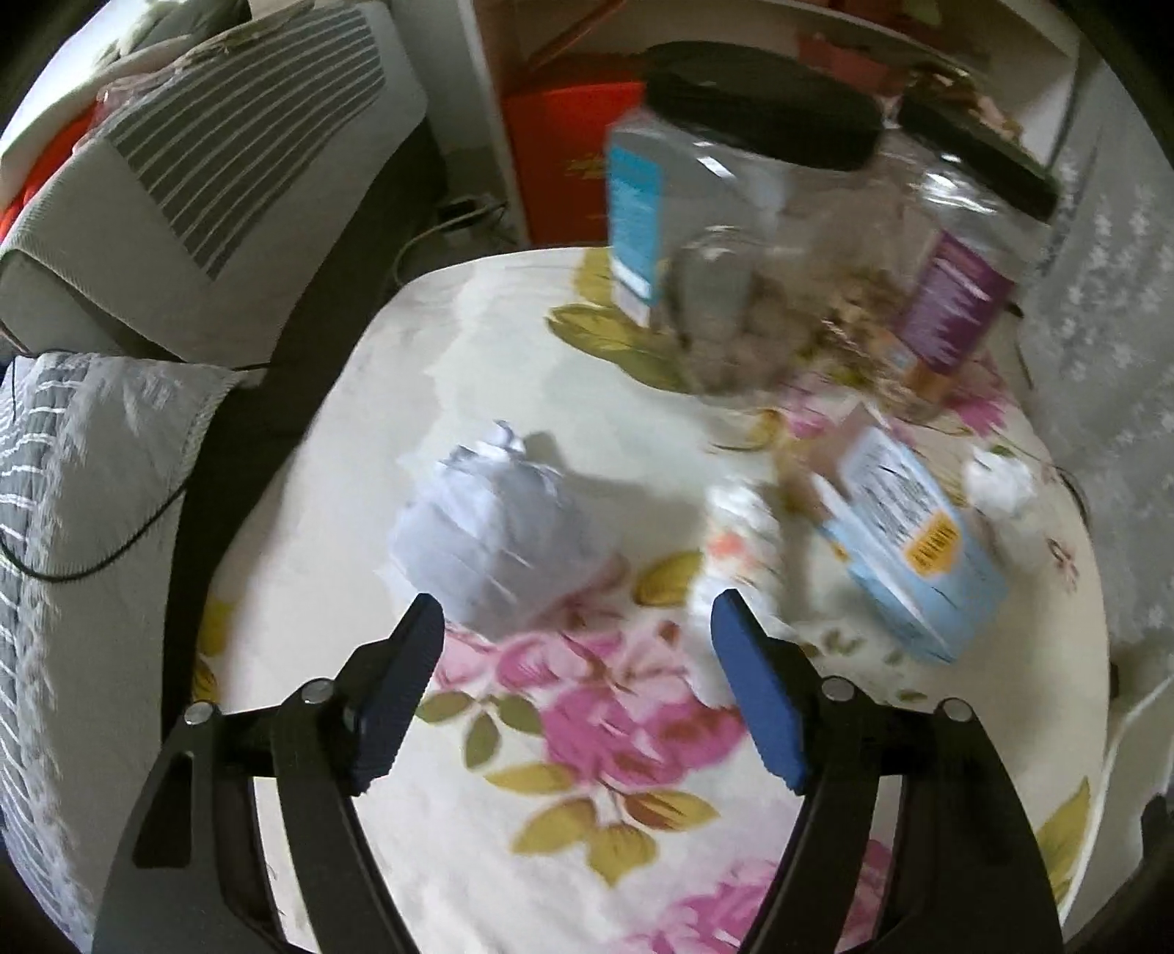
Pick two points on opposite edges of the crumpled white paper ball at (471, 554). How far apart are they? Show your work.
True size ≈ 5.9 cm
Edge pixels: (418, 592), (565, 489)
Size in pixels = √((565 - 418)² + (592 - 489)²) = 179 px
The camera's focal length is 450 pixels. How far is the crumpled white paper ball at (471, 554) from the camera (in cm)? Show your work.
Distance = focal length × true size / size in pixels = 450 × 5.9 / 179 = 14.8 cm
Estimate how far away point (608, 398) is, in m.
0.232
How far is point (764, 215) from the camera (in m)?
0.124
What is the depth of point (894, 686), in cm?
15.9
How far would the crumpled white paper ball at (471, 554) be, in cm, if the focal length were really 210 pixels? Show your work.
Distance = focal length × true size / size in pixels = 210 × 5.9 / 179 = 6.9 cm
